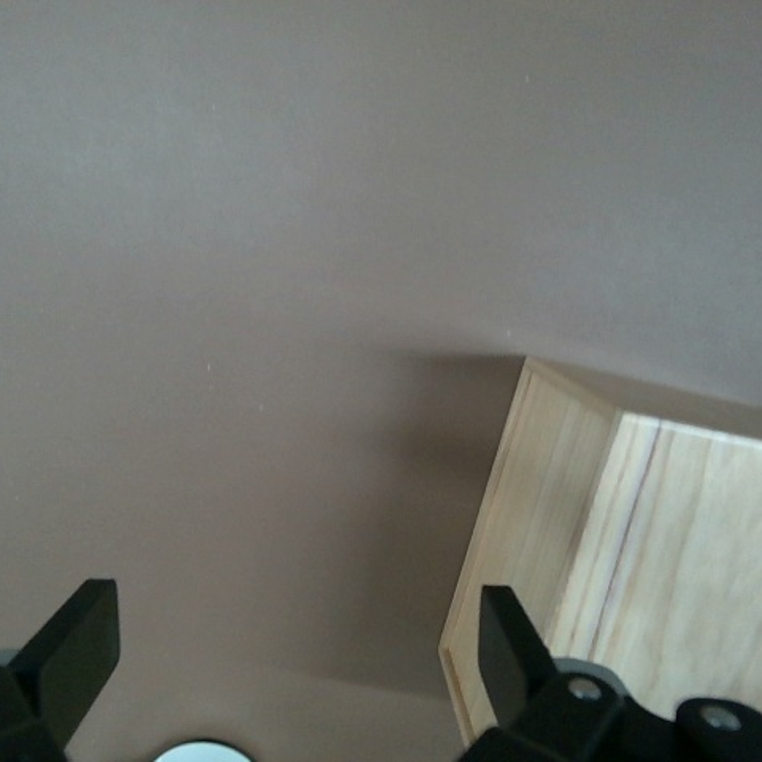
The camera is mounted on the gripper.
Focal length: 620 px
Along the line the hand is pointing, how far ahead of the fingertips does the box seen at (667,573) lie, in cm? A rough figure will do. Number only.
27
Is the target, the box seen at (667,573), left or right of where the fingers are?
right
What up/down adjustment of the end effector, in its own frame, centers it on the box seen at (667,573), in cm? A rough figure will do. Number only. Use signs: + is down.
10
